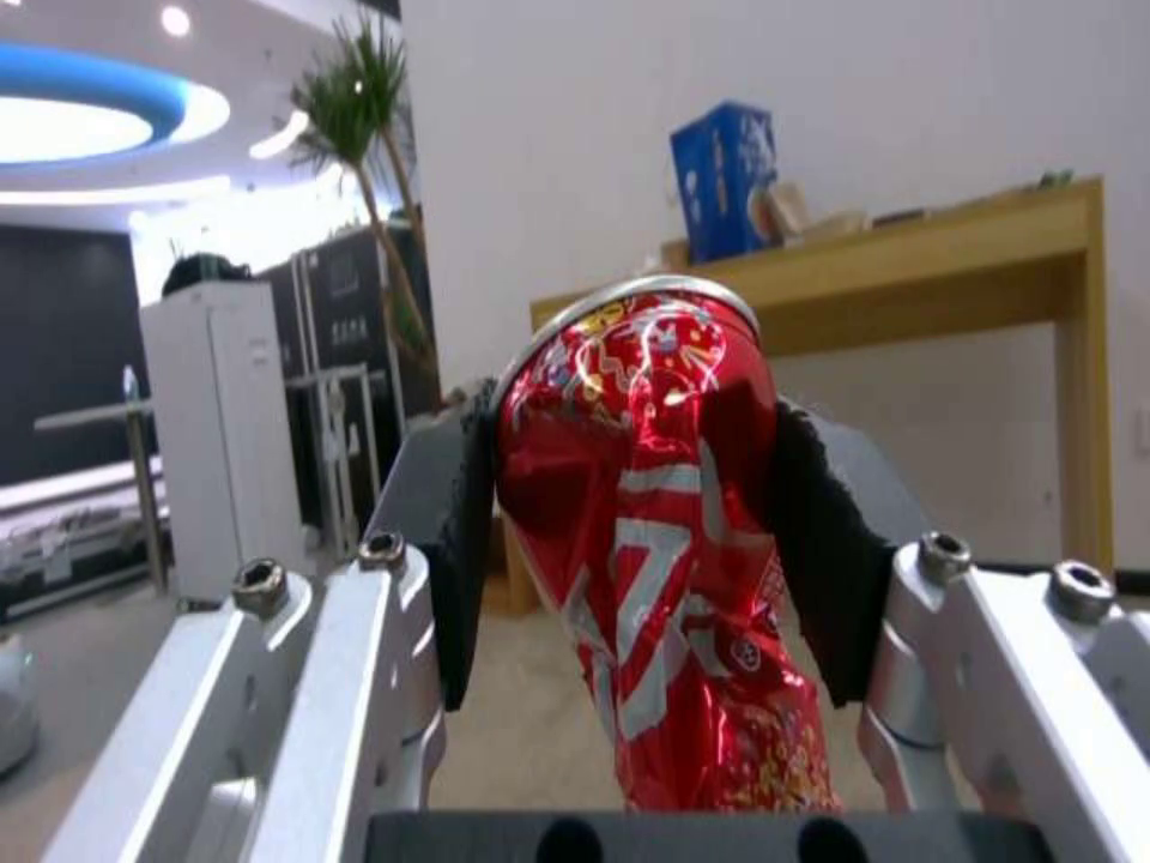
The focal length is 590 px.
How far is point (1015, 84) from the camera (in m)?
1.559
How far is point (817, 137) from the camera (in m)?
1.825
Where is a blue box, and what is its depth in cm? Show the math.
Position in the image: (725, 154)
Edge pixels: (680, 188), (775, 171)
Apparent size = √((775 − 680)² + (188 − 171)²) = 97 px
Actual size ≈ 28.1 cm
Depth = focal length × actual size ÷ apparent size = 590 × 28.1 ÷ 97 = 170.9 cm
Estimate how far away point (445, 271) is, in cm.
271.3
